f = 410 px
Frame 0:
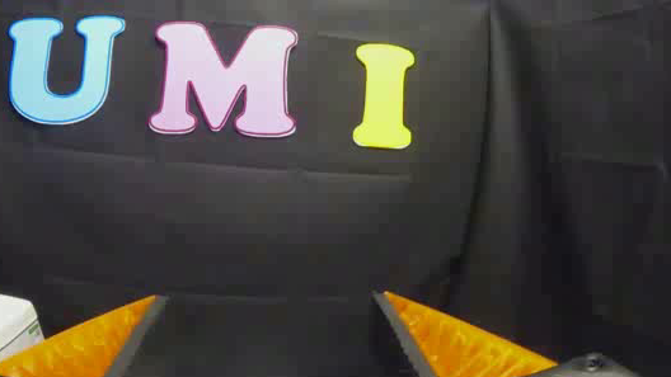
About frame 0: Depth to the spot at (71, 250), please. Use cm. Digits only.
87.4

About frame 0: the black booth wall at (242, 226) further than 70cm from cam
yes

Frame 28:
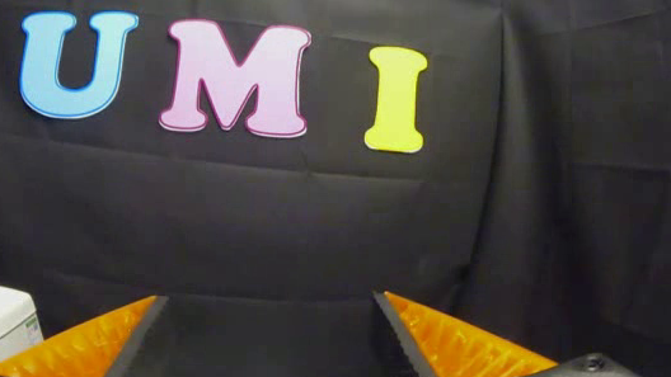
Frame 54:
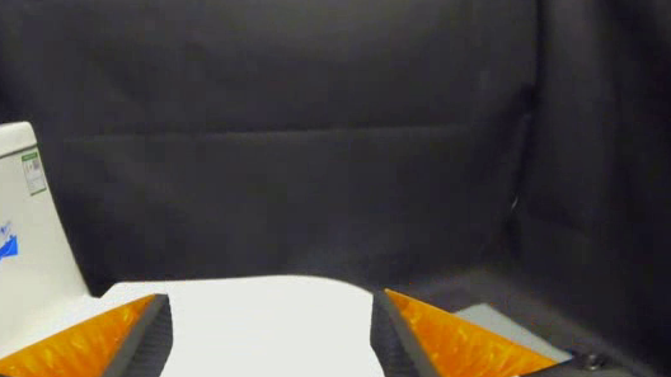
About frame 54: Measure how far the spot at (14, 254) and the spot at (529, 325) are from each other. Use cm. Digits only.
130.3

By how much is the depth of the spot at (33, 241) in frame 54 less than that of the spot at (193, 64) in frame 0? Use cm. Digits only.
43.5

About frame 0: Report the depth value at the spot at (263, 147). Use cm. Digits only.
95.5

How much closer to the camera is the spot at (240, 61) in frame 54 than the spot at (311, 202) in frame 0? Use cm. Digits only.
16.8

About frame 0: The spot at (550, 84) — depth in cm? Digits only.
89.1

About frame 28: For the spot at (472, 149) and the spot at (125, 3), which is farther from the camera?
spot at (472, 149)

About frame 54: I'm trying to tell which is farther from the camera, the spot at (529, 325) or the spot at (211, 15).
spot at (529, 325)

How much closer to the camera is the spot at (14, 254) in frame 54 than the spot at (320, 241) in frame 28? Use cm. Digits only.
59.8

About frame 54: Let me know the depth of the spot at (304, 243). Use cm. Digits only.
105.5

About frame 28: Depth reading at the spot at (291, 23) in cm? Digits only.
93.5

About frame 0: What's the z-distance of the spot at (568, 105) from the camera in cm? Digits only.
84.2

